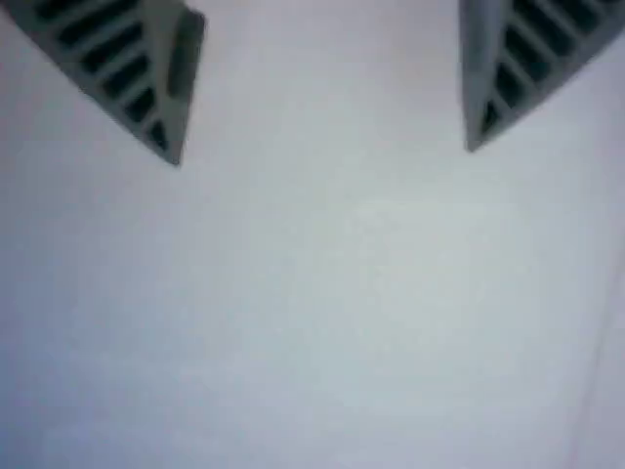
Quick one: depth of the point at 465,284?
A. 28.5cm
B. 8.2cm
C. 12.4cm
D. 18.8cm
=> D.
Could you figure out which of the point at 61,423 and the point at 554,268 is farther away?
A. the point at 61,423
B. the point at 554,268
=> B.
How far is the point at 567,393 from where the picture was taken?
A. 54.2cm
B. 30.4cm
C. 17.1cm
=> C.
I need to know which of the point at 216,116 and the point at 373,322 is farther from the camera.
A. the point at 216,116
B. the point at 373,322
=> A.
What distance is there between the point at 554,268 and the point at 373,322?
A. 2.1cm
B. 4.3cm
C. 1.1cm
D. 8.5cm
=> D.
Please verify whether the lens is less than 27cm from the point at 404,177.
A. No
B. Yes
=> B.
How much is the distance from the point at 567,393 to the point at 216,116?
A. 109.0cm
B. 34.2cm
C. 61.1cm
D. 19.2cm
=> D.
